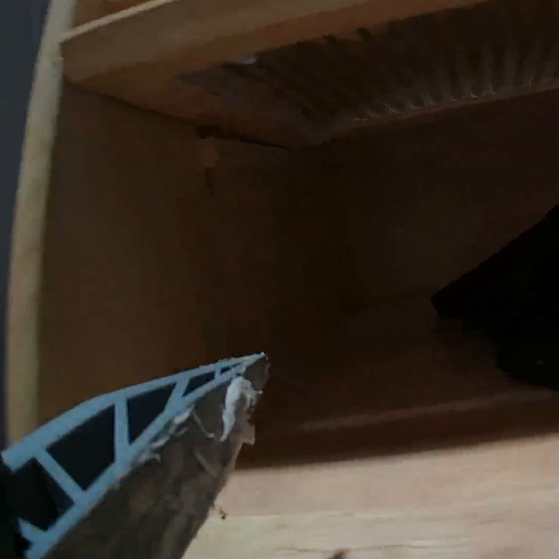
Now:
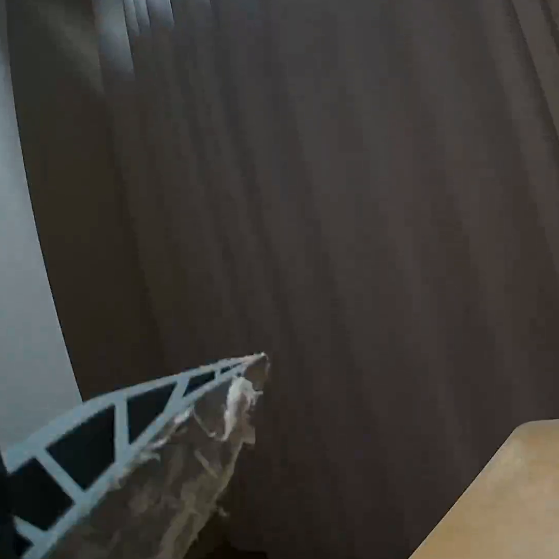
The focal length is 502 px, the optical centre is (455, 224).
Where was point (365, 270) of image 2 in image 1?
hidden
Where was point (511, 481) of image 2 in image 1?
hidden
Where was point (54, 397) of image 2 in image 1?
out of view
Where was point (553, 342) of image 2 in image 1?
hidden
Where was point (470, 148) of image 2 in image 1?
hidden
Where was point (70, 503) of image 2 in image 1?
on the gripper
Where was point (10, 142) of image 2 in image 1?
out of view
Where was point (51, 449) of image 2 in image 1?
on the gripper
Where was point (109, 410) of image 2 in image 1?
on the gripper
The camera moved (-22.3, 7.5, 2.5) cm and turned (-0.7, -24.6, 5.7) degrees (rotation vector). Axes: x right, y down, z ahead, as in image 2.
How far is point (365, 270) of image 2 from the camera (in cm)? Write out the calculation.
In image 1: hidden, so can't triangulate
Estimated depth ≈ 134.7 cm
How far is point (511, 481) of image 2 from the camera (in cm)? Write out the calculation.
In image 1: hidden, so can't triangulate
Estimated depth ≈ 47.6 cm
